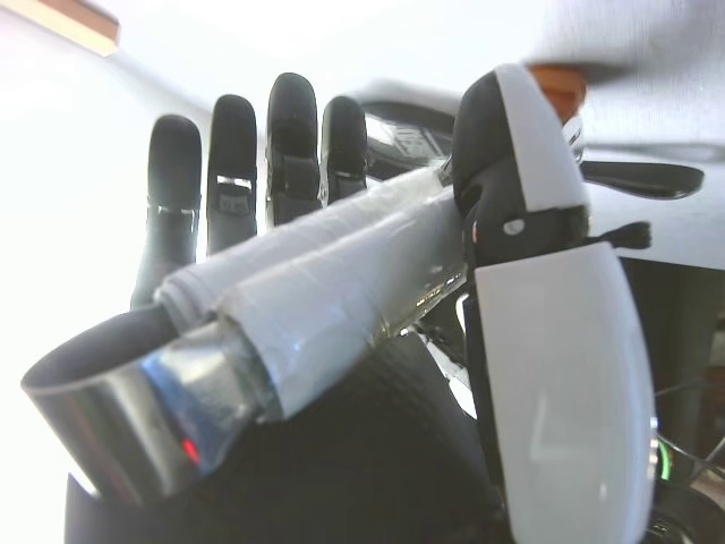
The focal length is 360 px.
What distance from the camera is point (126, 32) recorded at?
0.24m

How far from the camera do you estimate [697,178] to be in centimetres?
20.0
